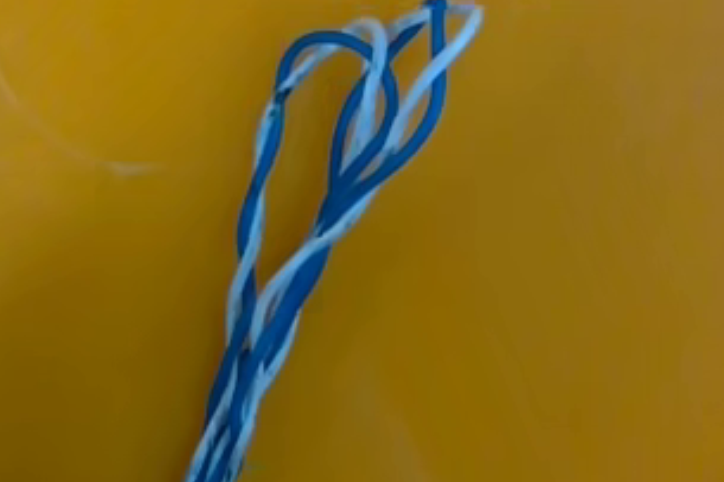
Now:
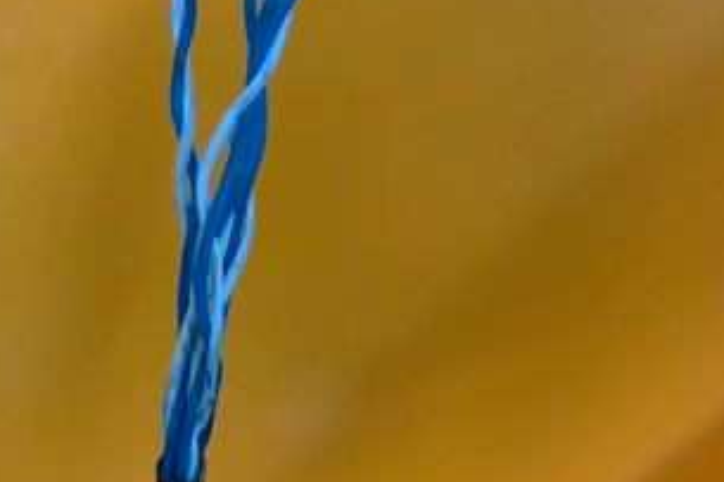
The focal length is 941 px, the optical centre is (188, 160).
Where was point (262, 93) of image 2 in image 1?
moved
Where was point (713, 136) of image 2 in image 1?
out of view
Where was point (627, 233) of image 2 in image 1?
out of view
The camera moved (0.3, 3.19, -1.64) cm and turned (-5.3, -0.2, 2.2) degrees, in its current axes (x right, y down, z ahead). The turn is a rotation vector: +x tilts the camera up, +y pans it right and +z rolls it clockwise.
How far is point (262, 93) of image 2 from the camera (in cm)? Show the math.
Match in image 1: it moved, so can't triangulate
Depth ≈ 11.9 cm
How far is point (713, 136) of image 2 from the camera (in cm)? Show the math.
Match in image 1: out of view, so can't triangulate
Depth ≈ 12.5 cm
